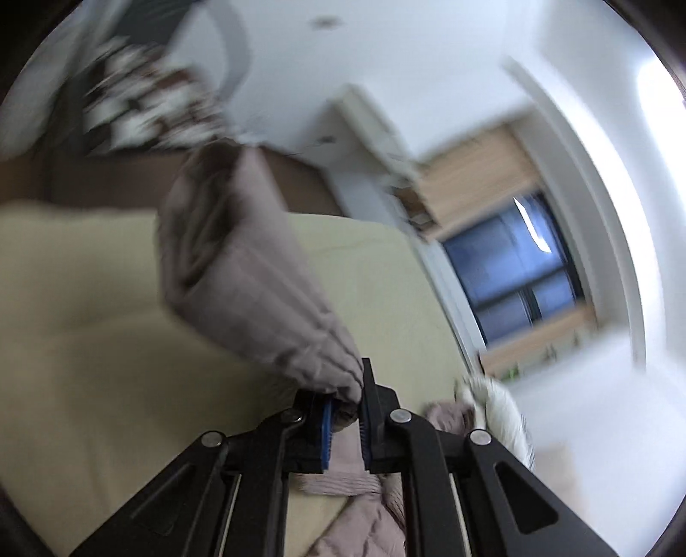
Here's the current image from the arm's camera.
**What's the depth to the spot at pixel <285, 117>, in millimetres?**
1453 millimetres

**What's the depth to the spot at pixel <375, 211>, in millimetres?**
2218 millimetres

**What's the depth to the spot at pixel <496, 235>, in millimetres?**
2703 millimetres

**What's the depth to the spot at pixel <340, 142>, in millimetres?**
2030 millimetres

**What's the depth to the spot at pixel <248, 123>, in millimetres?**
1358 millimetres

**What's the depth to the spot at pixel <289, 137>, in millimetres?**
1697 millimetres

